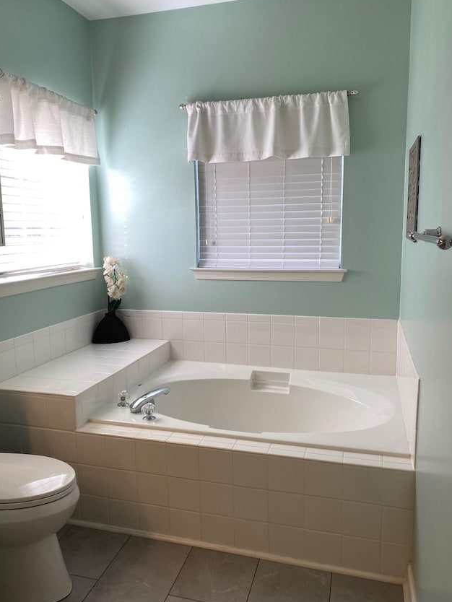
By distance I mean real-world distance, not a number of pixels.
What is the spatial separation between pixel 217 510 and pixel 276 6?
9.09 ft

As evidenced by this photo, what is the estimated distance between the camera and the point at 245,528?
2.09 meters

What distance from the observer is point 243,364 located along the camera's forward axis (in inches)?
125

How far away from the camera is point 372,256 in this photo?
2876 millimetres

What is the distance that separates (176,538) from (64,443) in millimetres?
691

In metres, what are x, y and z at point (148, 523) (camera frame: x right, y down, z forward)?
(-0.36, 1.04, 2.24)

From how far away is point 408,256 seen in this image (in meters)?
2.48

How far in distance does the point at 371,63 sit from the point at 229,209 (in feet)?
3.84

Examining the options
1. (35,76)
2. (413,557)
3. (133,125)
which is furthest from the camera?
(133,125)

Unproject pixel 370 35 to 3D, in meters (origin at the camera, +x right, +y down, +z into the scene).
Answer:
(0.81, -1.50, 2.68)

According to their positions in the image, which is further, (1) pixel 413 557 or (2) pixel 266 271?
(2) pixel 266 271

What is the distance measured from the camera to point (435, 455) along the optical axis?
1.44m

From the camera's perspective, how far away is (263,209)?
303 cm

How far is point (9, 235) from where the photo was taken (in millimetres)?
2577

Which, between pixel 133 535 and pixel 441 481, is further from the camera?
pixel 133 535

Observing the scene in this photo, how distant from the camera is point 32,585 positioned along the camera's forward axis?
1823mm

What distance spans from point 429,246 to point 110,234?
2249 millimetres

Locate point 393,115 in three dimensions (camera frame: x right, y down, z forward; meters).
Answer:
(0.95, -1.05, 2.72)

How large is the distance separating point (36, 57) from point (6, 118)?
1.75ft

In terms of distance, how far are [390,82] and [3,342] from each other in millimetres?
2538

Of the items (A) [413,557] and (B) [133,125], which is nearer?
(A) [413,557]

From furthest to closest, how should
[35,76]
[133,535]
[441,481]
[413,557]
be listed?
[35,76] > [133,535] > [413,557] > [441,481]

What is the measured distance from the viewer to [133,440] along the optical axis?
2209 millimetres
